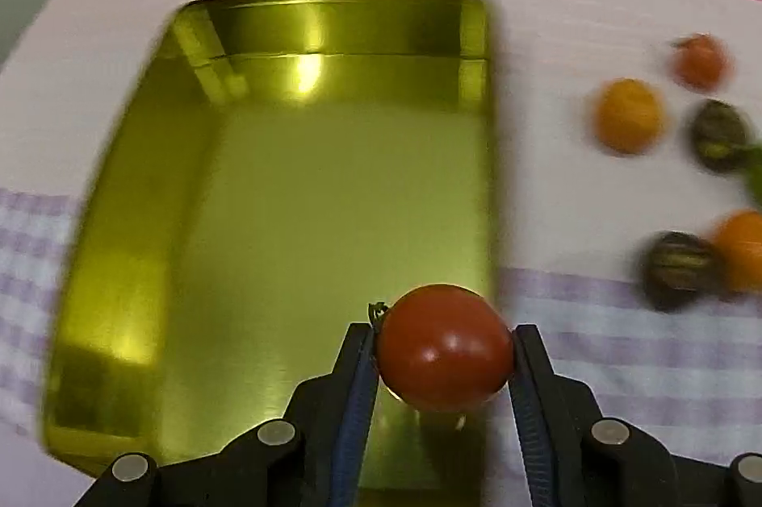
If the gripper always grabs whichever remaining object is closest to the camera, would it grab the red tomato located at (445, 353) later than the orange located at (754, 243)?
no

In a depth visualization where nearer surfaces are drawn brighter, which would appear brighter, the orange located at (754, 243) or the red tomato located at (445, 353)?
the red tomato

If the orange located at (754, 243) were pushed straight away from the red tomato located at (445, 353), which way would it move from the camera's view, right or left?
right

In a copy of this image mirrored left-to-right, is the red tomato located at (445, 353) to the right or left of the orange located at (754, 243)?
right

